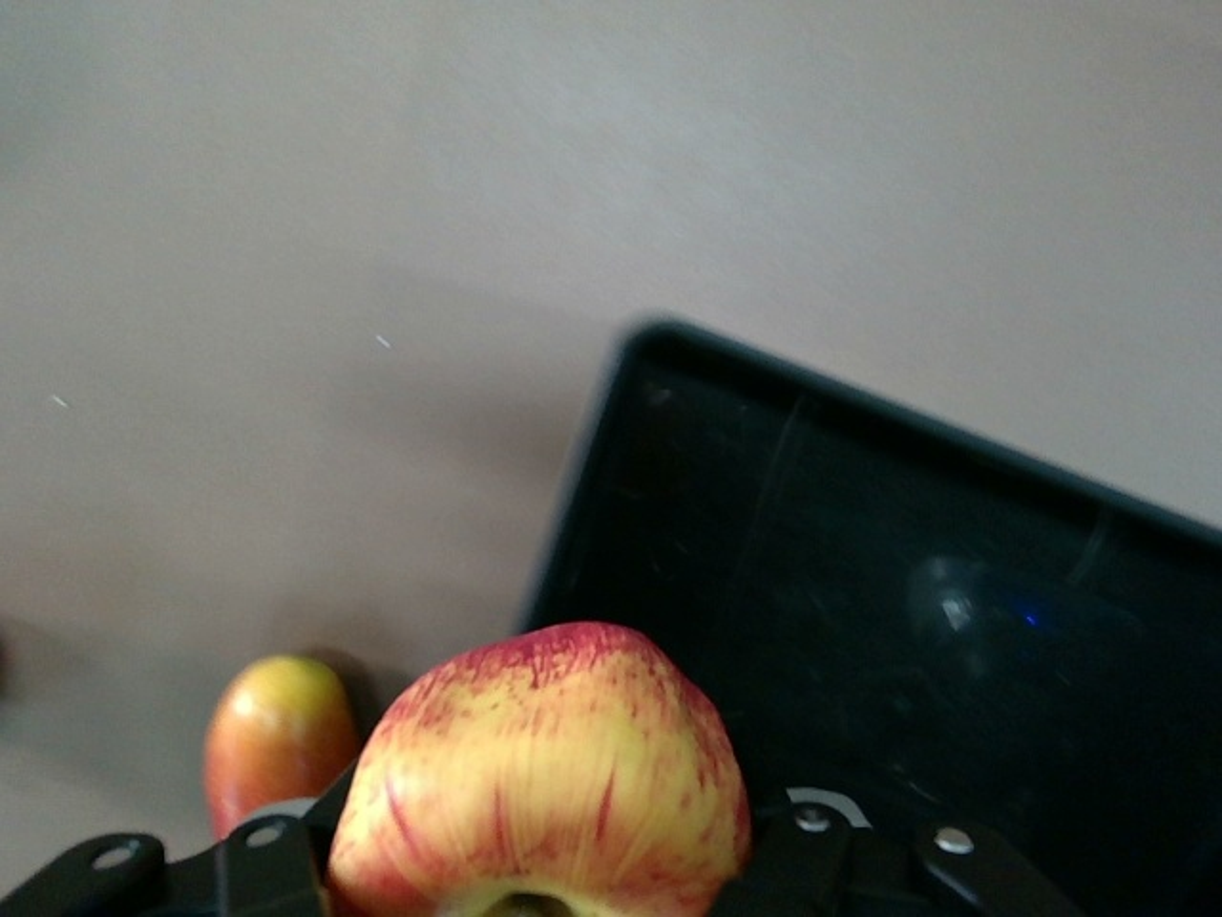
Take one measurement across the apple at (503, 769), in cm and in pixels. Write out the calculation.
Actual span ~ 6.2 cm
Endpoints: (358, 769), (739, 769)
Apparent span = 739 - 358 = 381 px
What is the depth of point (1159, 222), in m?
0.278
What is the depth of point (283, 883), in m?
0.095
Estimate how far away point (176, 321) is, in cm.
30.3
